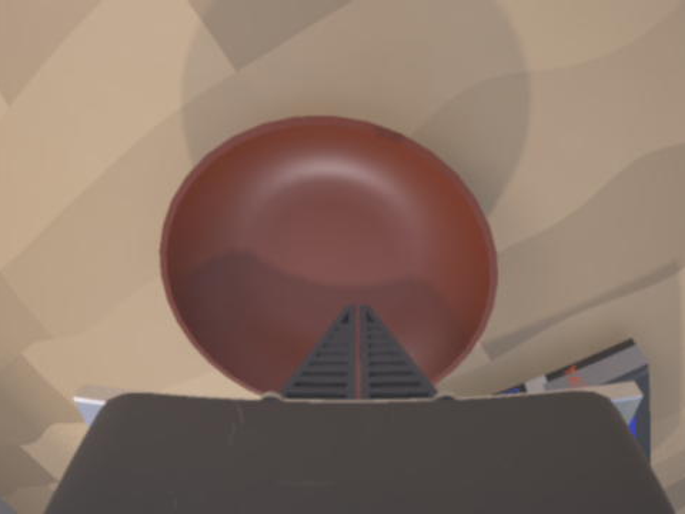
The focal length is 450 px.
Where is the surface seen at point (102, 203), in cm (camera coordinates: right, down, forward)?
(-10.9, -2.4, 18.5)

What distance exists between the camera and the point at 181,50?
0.153 metres

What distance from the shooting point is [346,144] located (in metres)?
0.152

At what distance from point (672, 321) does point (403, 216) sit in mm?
158

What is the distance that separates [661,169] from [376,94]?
0.125 meters

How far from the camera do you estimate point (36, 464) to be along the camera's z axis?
308 millimetres

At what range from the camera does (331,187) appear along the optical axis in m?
0.171

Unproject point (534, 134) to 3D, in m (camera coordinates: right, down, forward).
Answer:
(0.073, -0.047, 0.158)

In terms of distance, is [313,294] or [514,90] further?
[313,294]

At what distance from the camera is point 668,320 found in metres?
0.192

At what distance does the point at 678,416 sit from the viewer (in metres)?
0.225

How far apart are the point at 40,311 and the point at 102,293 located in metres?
0.054

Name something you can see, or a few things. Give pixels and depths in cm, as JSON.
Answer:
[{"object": "bowl", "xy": [324, 249], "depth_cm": 18.3}]

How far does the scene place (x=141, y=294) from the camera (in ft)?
0.679

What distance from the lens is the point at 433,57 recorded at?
0.148 meters

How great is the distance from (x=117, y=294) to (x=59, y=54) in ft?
0.386
